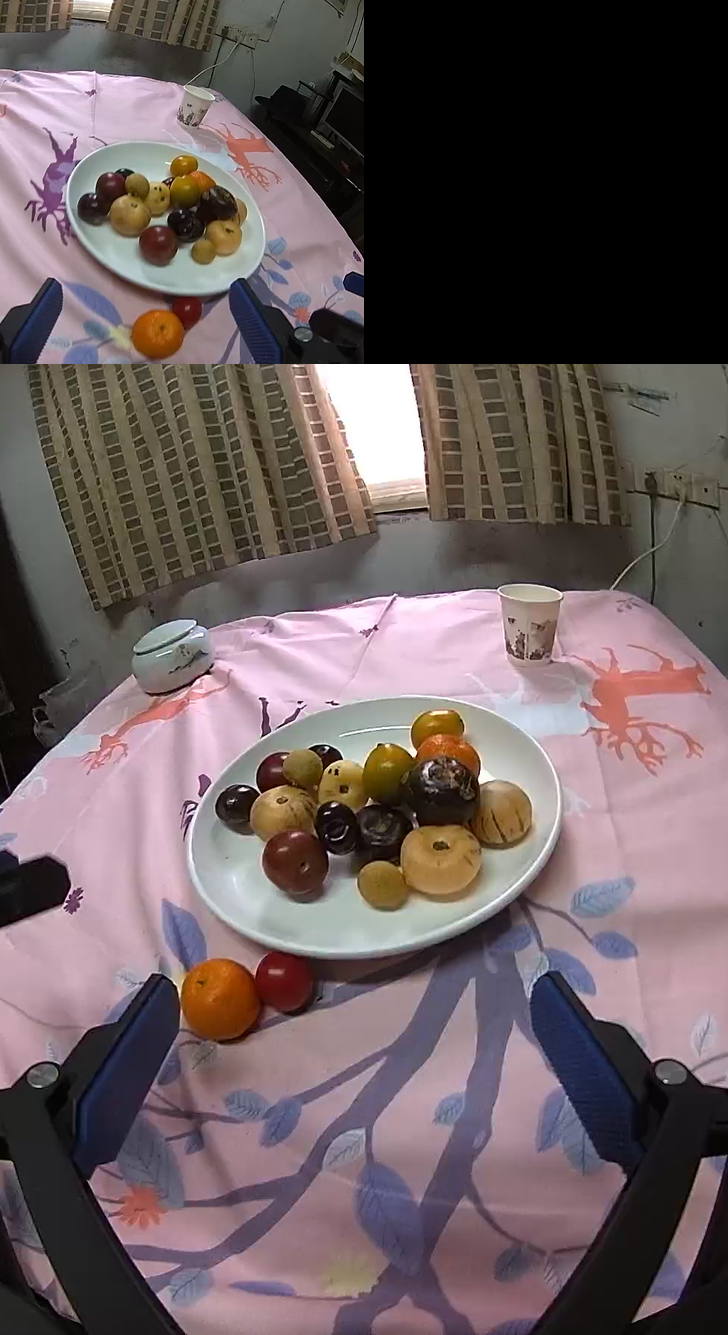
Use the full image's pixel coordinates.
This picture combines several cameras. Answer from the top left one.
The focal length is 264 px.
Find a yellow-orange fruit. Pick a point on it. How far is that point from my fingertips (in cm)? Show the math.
Where the fingertips would meet: pixel (144, 279), depth ≈ 13.1 cm
Yellow-orange fruit: pixel (184, 164), depth ≈ 37.4 cm
Ahead = object depth − fingertip depth = 37.4 − 13.1 = 24.3 cm
Right of the fingertips ≈ 5.8 cm
Down from the fingertips ≈ -10.2 cm
Straight-line distance = √(ahead² + right² + down²) = √(24.3² + 5.8² + (-10.2)²) = 27.0 cm
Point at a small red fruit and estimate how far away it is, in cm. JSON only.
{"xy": [186, 310], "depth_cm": 22.6}
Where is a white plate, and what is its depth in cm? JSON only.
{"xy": [111, 247], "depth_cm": 27.8}
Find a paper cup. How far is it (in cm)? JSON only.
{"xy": [195, 107], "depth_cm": 50.8}
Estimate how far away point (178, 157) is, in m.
0.382
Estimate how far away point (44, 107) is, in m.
0.486
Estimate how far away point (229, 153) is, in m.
0.495
